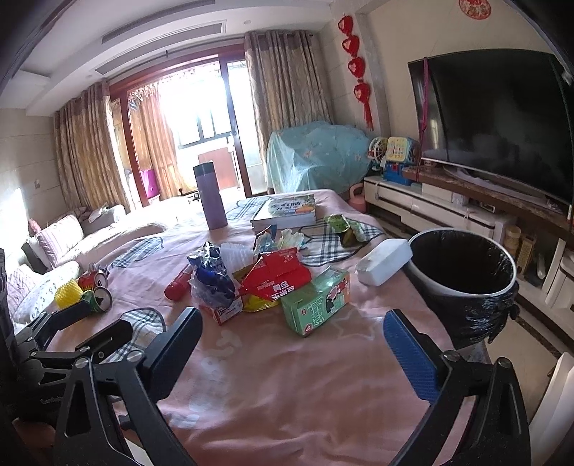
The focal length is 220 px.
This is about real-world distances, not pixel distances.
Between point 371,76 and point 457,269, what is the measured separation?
1.874 m

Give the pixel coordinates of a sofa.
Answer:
(54,244)

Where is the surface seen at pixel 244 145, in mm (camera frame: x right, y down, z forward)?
(-585, -1242, 2479)

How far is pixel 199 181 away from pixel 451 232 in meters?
0.627

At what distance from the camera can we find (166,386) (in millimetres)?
63

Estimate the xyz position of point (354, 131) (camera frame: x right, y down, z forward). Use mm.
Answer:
(567, -1032, 1746)

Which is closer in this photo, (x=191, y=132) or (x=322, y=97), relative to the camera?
(x=322, y=97)

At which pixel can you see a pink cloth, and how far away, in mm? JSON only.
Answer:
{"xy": [287, 376], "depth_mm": 193}

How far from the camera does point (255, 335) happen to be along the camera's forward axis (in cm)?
25.1

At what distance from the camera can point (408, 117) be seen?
53.62 inches

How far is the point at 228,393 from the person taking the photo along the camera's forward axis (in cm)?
17.8

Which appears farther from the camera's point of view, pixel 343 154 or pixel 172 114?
pixel 172 114

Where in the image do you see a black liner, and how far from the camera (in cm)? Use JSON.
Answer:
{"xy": [462, 283], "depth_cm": 33.6}

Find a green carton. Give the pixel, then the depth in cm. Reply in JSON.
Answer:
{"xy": [315, 305], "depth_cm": 23.4}

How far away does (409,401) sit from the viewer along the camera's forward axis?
5.51 inches

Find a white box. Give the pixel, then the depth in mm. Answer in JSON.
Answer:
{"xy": [383, 266], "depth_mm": 273}

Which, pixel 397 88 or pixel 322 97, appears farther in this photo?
pixel 322 97

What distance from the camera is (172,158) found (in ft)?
10.604

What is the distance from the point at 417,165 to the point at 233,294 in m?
1.507

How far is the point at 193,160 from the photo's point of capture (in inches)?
134.34

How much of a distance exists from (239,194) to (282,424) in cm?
317.4

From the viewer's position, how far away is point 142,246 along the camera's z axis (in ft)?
1.930
